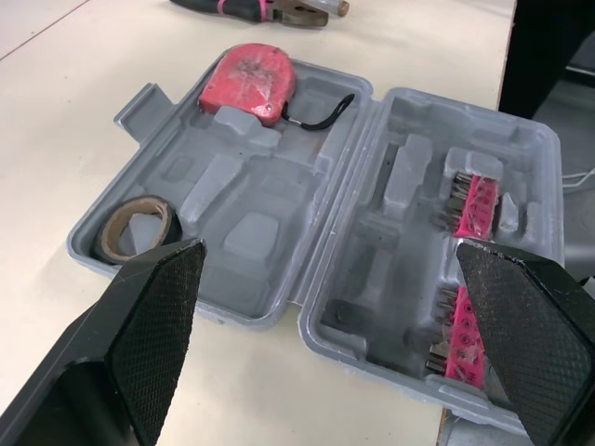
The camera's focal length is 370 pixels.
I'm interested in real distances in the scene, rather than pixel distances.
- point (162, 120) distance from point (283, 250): 12.1 cm
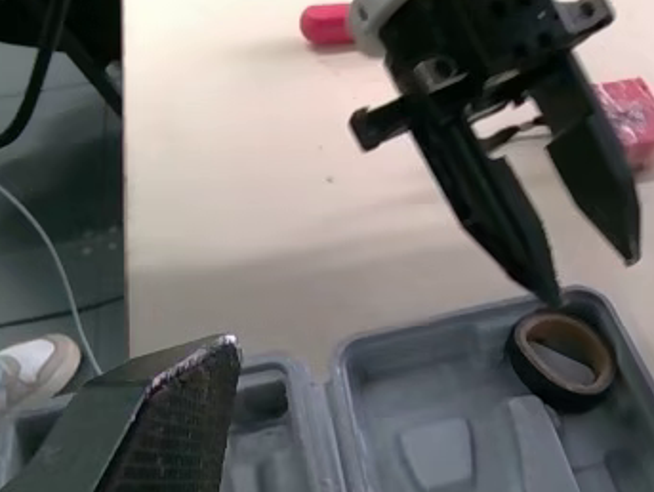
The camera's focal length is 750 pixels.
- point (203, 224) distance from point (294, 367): 11.9 cm
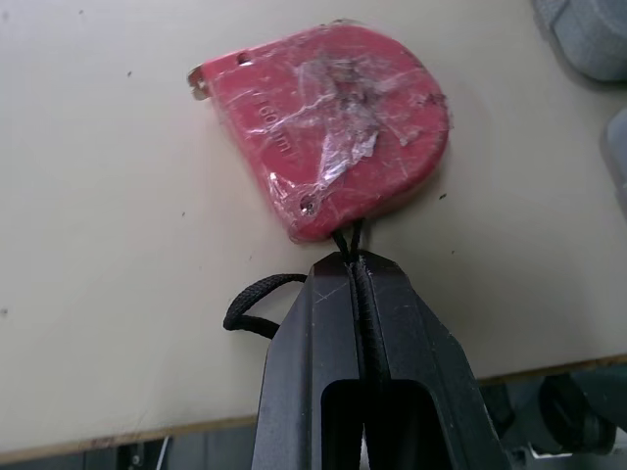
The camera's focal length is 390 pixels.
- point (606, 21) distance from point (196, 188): 13.0 cm
